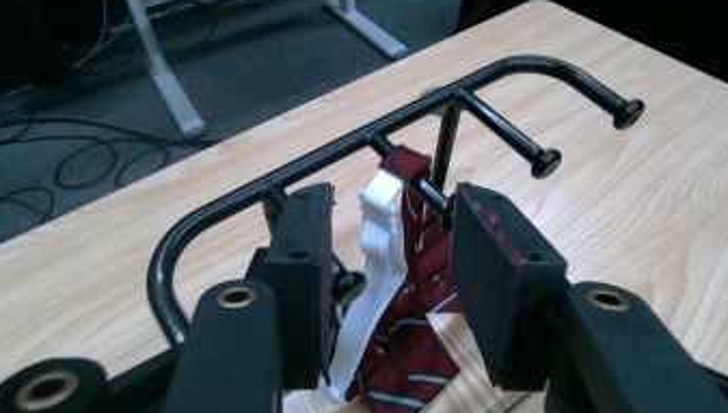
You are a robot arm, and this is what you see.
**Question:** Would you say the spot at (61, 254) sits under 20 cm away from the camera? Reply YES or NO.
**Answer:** NO

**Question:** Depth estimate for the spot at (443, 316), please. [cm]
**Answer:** 32.5 cm

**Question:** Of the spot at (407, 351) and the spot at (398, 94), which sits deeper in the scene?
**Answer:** the spot at (398, 94)

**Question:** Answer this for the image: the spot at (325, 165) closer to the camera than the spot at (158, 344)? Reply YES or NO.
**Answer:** YES

